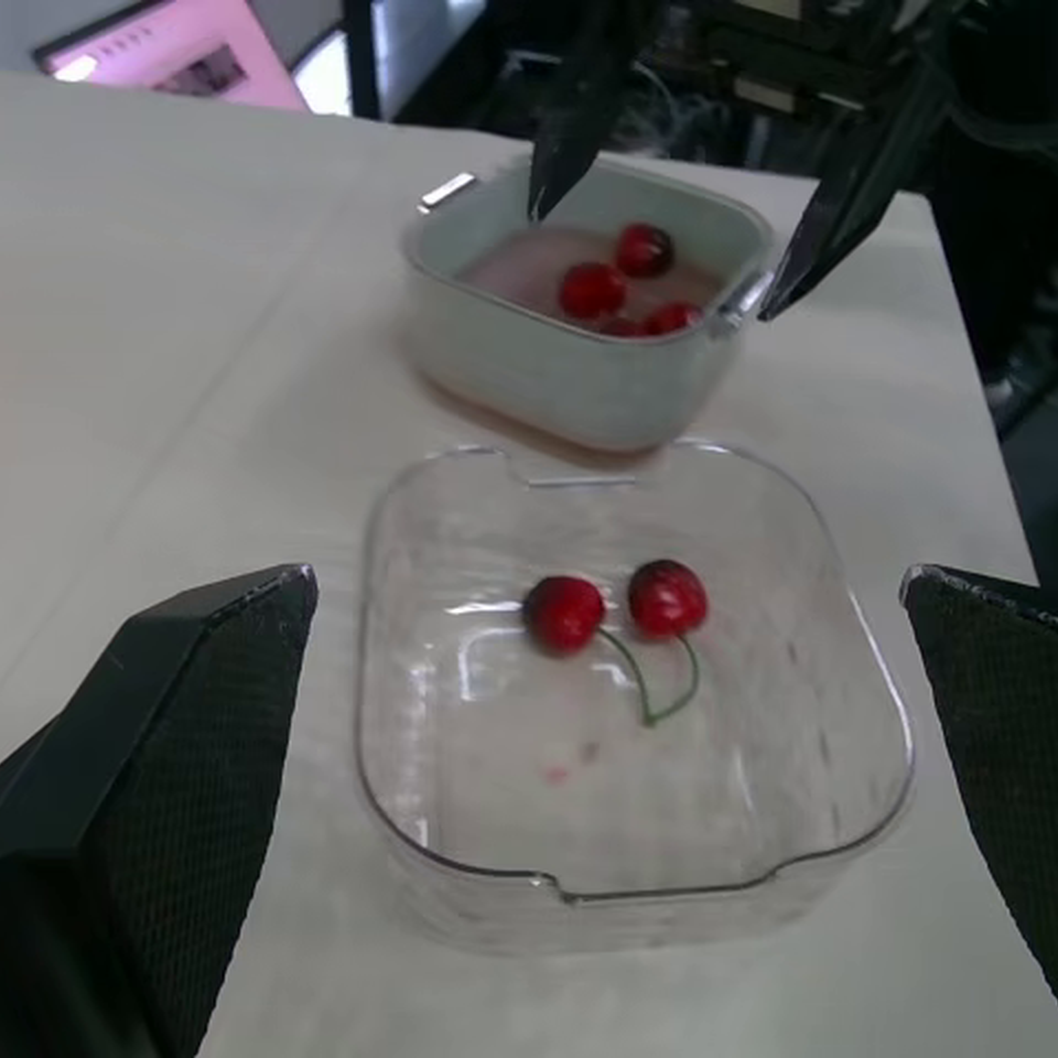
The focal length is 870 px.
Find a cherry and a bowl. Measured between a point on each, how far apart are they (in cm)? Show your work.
Cherry: pixel (668, 600), depth ≈ 32.4 cm
Bowl: pixel (545, 821), depth ≈ 28.4 cm
Difference across the image ≈ 8.3 cm
Depth difference = 32.4 - 28.4 = 4.0 cm
Distance = √(difference across the image² + depth difference²) = √(8.3² + 4.0²) = 9.2 cm
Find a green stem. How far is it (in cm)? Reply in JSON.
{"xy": [649, 721], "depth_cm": 31.2}
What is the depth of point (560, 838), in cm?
28.0
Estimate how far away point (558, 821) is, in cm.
28.4
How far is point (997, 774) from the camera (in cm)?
8.2
